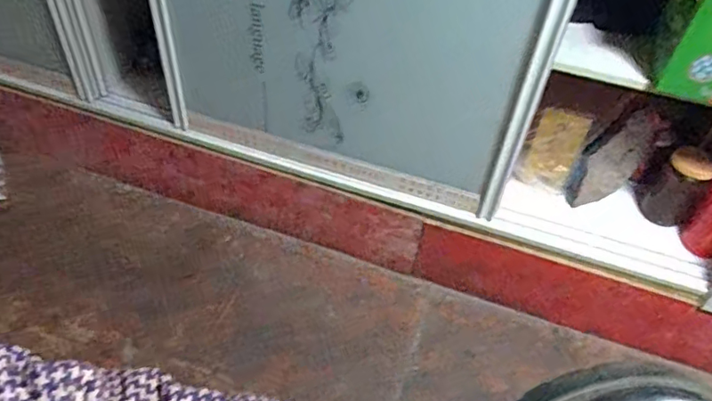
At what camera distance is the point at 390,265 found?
4.554ft

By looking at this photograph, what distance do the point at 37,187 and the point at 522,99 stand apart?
130.4 centimetres

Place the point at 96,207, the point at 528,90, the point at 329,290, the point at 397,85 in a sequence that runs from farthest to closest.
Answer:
the point at 96,207 > the point at 329,290 > the point at 397,85 > the point at 528,90

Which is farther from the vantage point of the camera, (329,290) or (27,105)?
(27,105)

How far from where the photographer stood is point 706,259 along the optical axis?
1.237 meters

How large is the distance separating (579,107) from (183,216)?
1.043m

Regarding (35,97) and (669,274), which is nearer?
(669,274)

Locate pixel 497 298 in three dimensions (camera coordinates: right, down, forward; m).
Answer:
(0.347, 0.240, 1.330)

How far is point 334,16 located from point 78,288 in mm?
965

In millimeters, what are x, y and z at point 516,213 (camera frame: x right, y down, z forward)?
(372, 30, 1260)

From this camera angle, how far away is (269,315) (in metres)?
1.295

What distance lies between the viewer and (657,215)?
1.300 meters

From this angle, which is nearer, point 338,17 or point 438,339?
point 338,17

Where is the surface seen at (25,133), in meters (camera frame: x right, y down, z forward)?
(-0.955, -0.194, 1.572)

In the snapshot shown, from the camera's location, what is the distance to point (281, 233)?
1.440 meters

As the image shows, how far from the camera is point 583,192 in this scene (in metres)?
1.314

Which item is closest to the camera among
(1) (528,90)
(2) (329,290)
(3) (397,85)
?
(1) (528,90)

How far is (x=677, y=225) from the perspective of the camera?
1280 millimetres

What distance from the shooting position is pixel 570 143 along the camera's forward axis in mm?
1253

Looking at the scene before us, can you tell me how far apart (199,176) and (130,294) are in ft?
1.141

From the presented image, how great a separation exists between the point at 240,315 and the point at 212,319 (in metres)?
0.068

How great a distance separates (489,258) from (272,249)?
552 mm

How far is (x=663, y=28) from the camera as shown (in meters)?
1.066
